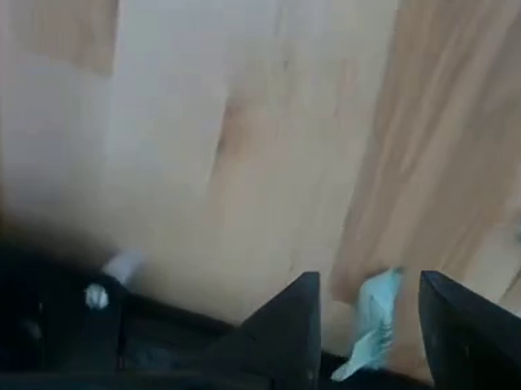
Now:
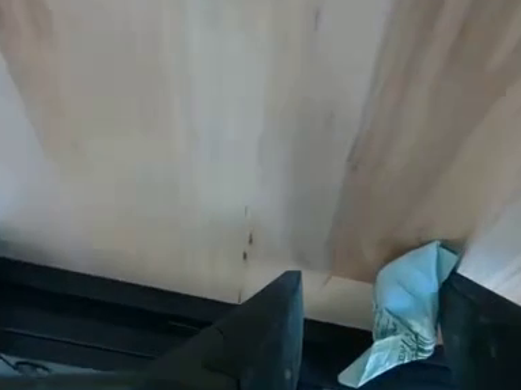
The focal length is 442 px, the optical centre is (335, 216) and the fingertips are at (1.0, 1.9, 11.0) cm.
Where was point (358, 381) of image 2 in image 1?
[344, 375]
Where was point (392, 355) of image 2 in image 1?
[368, 351]
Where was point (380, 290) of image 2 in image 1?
[361, 302]
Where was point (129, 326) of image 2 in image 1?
[197, 340]
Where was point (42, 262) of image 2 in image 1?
[154, 297]
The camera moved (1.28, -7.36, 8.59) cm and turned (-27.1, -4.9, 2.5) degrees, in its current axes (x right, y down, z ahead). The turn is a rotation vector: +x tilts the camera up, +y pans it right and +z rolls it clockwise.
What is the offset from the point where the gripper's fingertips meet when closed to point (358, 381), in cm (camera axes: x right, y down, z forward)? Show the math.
Same point in image 1: (344, 375)
Lens distortion: small
Without the rotation = (344, 375) rotated by (27.1, 4.9, -2.5) degrees = (383, 158)
Parallax in y = 158 - 381 = -223 px
Pixels from centre = 158 - 216 = -58 px
Depth = (focal length × move down - pixels from centre × move ahead) / parallax = (442 × (-7.36) - (-58) × 8.59) / (-223) = (-3253.12 - (-498.22)) / (-223) = -2754.9 / (-223) = 12.4 cm
Right of the camera = (x - centre x) × depth / focal length = (358 - 335) × 12.4 / 442 = 0.6 cm
Down from the camera = (y - centre y) × depth / focal length = (381 - 216) × 12.4 / 442 = 4.6 cm
Offset = (right, down, depth) - fingertips = (0.6, 4.6, 12.4) - (1.0, 1.9, 11.0) = (-0.4, 2.7, 1.4) cm
Between the fingers? no
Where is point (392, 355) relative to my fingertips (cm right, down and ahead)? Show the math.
Same point in image 1: (368, 351)
Lens distortion: small
Without the rotation = (368, 351) rotated by (27.1, 4.9, -2.5) degrees = (407, 135)
Parallax in y = 135 - 355 = -220 px
Pixels from centre = 135 - 216 = -81 px
Depth = (focal length × move down - pixels from centre × move ahead) / parallax = (442 × (-7.36) - (-81) × 8.59) / (-220) = (-3253.12 - (-695.79)) / (-220) = -2557.33 / (-220) = 11.6 cm
Right of the camera = (x - centre x) × depth / focal length = (392 - 335) × 11.6 / 442 = 1.5 cm
Down from the camera = (y - centre y) × depth / focal length = (355 - 216) × 11.6 / 442 = 3.6 cm
Offset = (right, down, depth) - fingertips = (1.5, 3.6, 11.6) - (1.0, 1.9, 11.0) = (0.5, 1.7, 0.6) cm
Between the fingers? no
